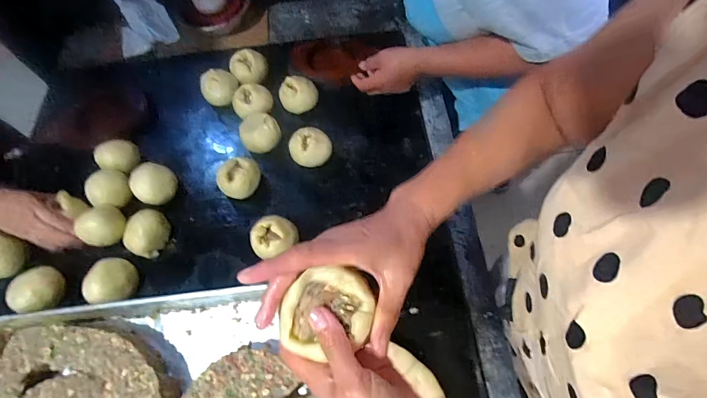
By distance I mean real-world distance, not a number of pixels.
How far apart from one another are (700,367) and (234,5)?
96.2 centimetres

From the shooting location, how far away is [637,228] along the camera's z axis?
0.694 ft

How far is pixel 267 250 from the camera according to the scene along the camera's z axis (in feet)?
1.903

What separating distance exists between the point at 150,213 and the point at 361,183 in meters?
0.384

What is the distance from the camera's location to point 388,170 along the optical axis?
705 mm

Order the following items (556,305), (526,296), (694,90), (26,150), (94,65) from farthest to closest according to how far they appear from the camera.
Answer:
(94,65) > (26,150) > (526,296) > (556,305) > (694,90)

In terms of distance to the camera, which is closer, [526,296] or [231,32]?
[526,296]

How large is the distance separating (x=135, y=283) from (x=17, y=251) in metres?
0.235

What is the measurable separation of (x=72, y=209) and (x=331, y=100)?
51.9 cm

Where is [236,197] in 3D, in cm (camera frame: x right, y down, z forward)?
(-21.6, -0.2, 66.7)

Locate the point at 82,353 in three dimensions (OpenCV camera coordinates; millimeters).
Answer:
(-399, 227, 530)

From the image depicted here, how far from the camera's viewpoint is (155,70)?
0.832 m

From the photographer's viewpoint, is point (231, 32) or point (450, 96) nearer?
point (450, 96)

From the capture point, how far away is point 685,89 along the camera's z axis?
192 mm

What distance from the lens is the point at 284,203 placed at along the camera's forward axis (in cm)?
68.0

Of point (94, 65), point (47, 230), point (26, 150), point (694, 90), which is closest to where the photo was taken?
point (694, 90)

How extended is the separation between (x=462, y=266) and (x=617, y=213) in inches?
15.99

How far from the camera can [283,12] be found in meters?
0.921

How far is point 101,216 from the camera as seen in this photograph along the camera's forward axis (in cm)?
62.4

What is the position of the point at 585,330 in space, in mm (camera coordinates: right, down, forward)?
(153, 87, 237)

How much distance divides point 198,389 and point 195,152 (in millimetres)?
445

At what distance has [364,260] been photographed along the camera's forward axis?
0.911 ft

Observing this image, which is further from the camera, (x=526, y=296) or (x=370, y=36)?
(x=370, y=36)
